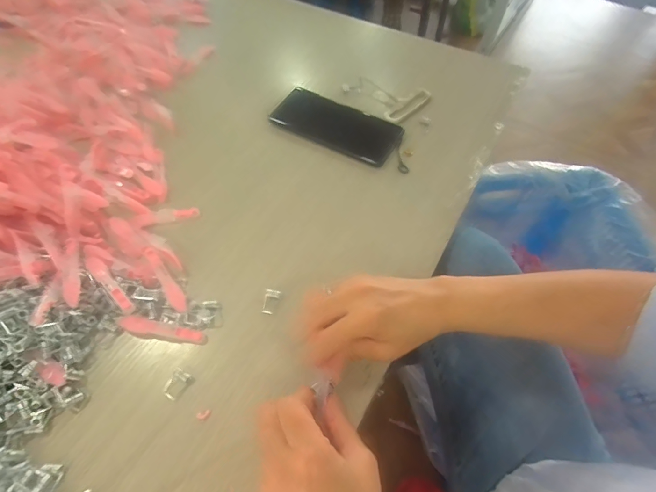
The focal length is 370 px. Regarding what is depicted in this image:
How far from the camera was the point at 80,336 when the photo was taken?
33.2 cm

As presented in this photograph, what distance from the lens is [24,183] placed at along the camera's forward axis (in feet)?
1.240

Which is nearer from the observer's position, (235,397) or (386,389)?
(235,397)

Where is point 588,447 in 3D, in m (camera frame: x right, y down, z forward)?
(0.263, 0.203, 0.376)

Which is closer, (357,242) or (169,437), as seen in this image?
(169,437)

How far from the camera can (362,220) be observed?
405 mm

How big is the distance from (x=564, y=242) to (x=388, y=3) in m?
1.474

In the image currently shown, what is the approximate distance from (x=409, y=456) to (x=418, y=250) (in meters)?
0.819

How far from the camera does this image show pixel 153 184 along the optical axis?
0.418 metres

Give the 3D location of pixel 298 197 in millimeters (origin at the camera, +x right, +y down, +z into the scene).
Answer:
(-33, -54, 417)

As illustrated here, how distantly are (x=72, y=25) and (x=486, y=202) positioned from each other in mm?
955

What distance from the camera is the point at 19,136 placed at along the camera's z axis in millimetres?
399

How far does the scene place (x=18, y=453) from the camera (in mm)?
285

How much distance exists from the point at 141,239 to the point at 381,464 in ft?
2.937

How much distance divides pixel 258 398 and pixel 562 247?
103.8cm

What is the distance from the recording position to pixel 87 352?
1.084 ft

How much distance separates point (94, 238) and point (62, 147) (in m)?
0.146

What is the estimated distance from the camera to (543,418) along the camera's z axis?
14.49 inches

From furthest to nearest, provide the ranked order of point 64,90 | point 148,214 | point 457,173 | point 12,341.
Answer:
point 64,90
point 457,173
point 148,214
point 12,341

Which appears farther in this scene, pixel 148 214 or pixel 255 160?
pixel 255 160

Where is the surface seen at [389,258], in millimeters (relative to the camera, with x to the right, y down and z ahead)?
(62, 13, 380)

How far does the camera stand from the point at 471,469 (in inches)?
15.62

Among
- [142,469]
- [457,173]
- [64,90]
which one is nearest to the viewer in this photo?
[142,469]
